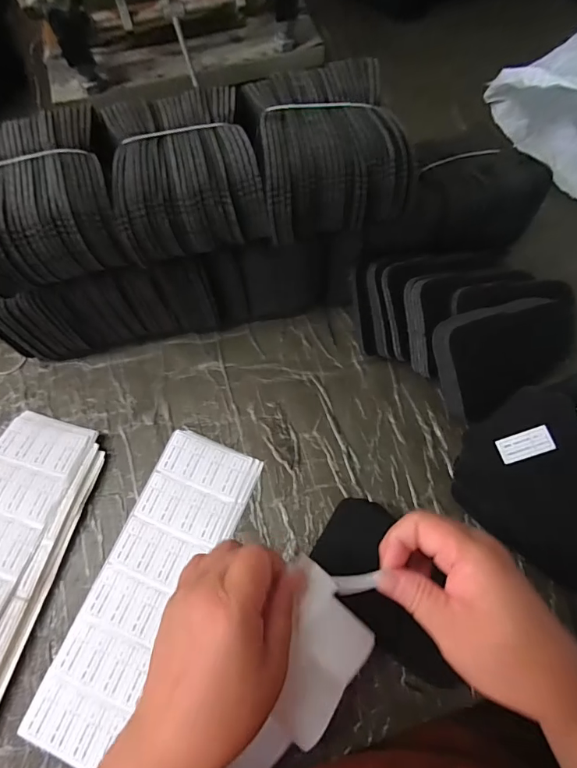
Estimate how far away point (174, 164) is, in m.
0.34
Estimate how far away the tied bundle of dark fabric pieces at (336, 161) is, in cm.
36.8
